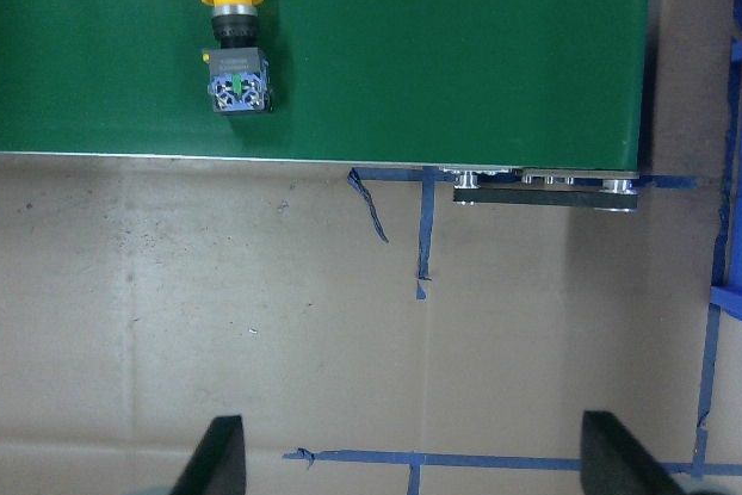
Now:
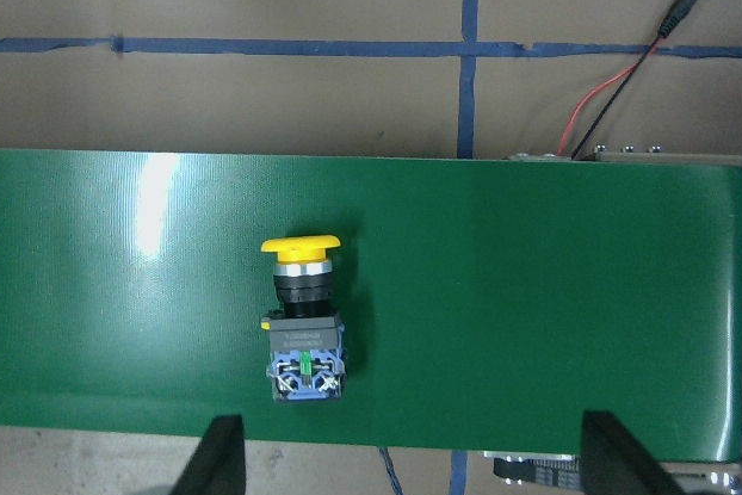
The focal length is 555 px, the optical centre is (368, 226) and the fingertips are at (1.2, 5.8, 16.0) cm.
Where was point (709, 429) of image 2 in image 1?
[613, 143]
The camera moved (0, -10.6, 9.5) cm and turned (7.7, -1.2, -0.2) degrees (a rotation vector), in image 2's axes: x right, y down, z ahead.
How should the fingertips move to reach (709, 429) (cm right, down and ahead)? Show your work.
Same point in image 1: (613, 143)
Lens distortion: small
Corrected for the turn = (613, 143) rotated by (-7.7, 1.2, 0.2) degrees = (624, 219)
Shift in y = 219 - 429 = -210 px
Pixels from centre = 219 - 226 = -7 px
Depth = (focal length * move down - pixels from centre * move ahead) / shift = (555 * (-10.6) - (-7) * 9.5) / (-210) = (-5883 - (-66.5)) / (-210) = -5816.5 / (-210) = 27.7 cm
Right of the camera = (x - centre x) * depth / focal length = (709 - 368) * 27.7 / 555 = 17.0 cm
Down from the camera = (y - centre y) * depth / focal length = (429 - 226) * 27.7 / 555 = 10.1 cm
From the fingertips = (right, down, depth) - fingertips = (17.0, 10.1, 27.7) - (1.2, 5.8, 16.0) = (15.8, 4.3, 11.7) cm
Would closing now pinch that exact spot? no
